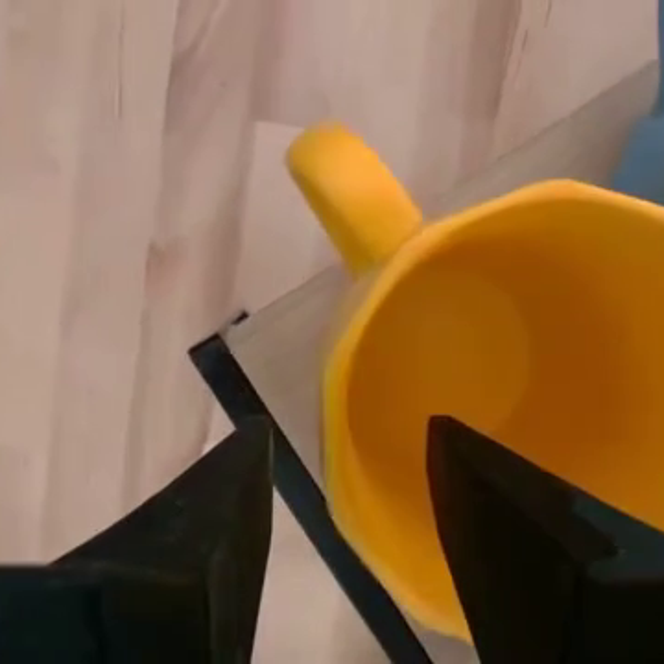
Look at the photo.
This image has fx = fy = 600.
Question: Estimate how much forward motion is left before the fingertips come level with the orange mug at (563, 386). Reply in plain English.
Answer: 4.3cm along the approach axis.

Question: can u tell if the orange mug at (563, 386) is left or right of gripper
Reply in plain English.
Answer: That's right.

